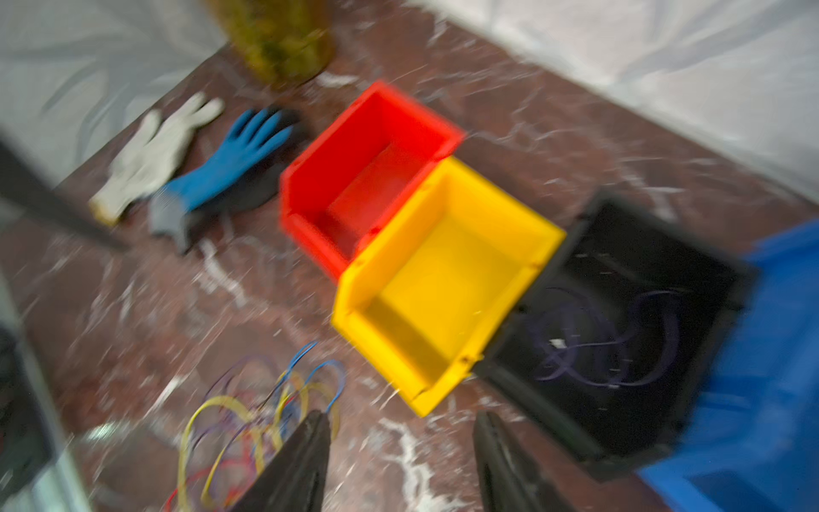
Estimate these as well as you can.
How far does the TCP still need to travel forward to reach the level of the black bin at 629,271?
The forward offset of the black bin at 629,271 from the gripper's fingertips along the approach axis is 18.6 centimetres.

Sideways, where's the yellow plastic bin at 430,289 compared to the fingertips?
The sideways correction needed to align the end effector with the yellow plastic bin at 430,289 is 3.0 centimetres right.

The red bin at 359,171 — how much sideways and how much up or down to line up?
The horizontal and vertical correction to target the red bin at 359,171 is 5.5 centimetres left and 1.5 centimetres up.

How far apart are the fingertips and the blue bin at 735,450?
From the fingertips, the distance to the blue bin at 735,450 comes to 19.8 centimetres.

Is the gripper to the left of the black bin at 629,271 in the image? True or false?
True

